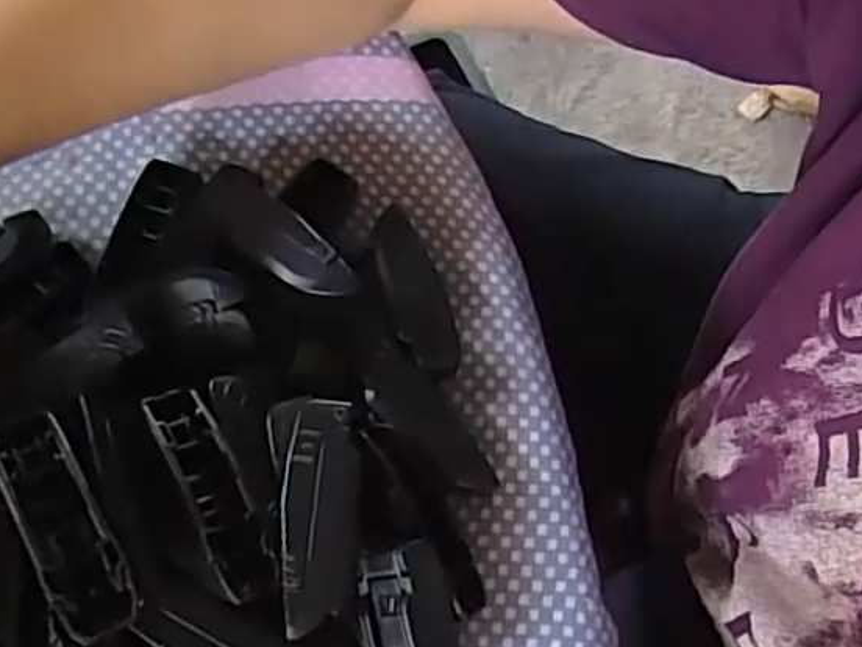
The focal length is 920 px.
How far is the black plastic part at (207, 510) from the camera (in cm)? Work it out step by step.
Edge pixels: (169, 390), (258, 600)
True size ≈ 5.6 cm
Size in pixels = √((258 − 169)² + (600 − 390)²) = 228 px
Distance from the camera = focal length × true size ÷ size in pixels = 920 × 5.6 ÷ 228 = 22.6 cm
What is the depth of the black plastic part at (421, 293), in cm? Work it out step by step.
Edge pixels: (383, 210), (448, 379)
True size ≈ 5.6 cm
Size in pixels = √((448 − 383)² + (379 − 210)²) = 181 px
Distance from the camera = focal length × true size ÷ size in pixels = 920 × 5.6 ÷ 181 = 28.5 cm
